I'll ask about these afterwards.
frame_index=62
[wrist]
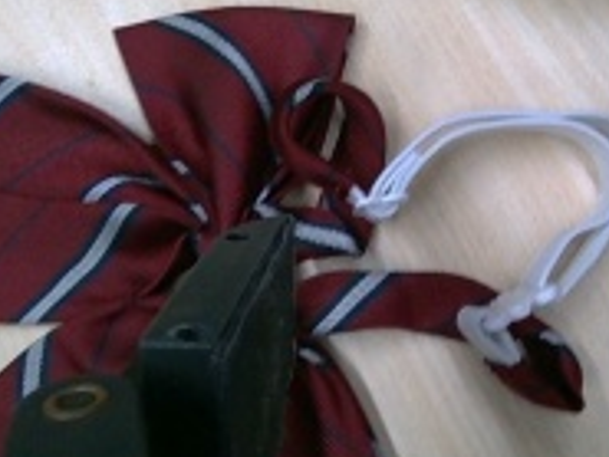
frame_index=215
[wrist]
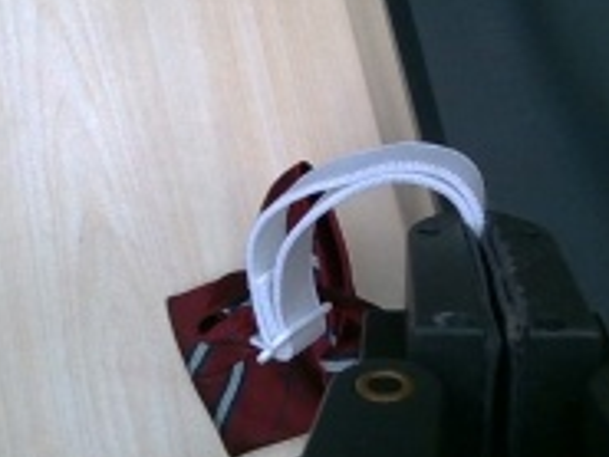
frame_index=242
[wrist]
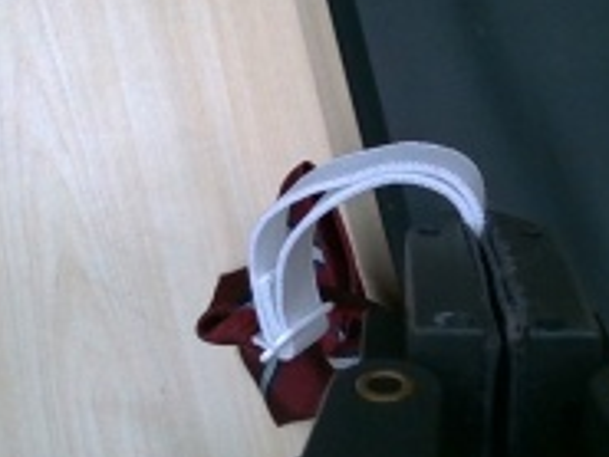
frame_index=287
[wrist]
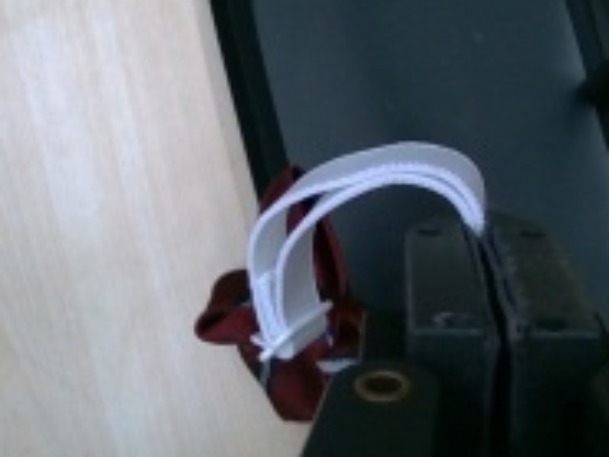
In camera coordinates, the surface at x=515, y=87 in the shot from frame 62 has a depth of 167 mm.
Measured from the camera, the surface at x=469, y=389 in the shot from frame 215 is 78 mm away.
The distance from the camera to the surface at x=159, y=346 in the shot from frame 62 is 71 mm.
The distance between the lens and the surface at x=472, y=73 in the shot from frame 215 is 269 mm.
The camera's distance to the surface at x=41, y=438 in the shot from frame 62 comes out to 66 mm.
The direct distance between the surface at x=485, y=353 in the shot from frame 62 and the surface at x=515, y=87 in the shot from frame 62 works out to 65 mm.
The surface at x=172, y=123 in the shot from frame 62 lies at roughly 176 mm from the camera.
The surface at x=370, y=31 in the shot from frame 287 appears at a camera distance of 300 mm.
